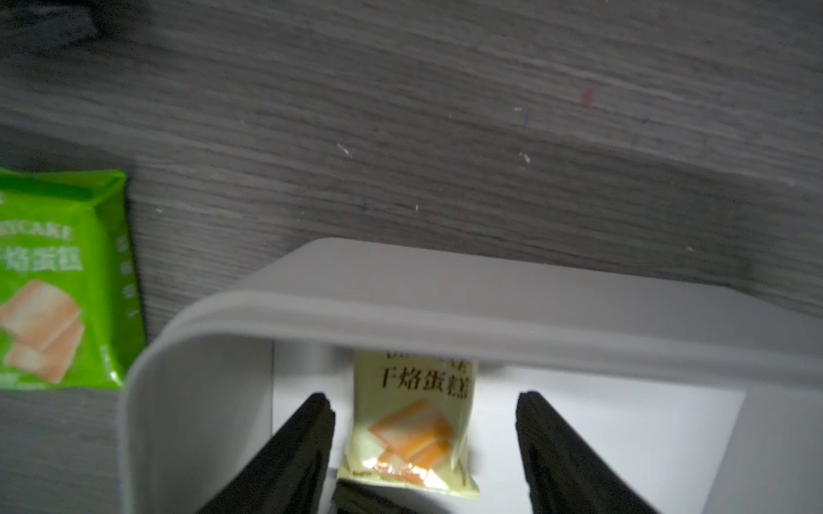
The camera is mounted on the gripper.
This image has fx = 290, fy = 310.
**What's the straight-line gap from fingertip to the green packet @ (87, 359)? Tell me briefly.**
roughly 112 millimetres

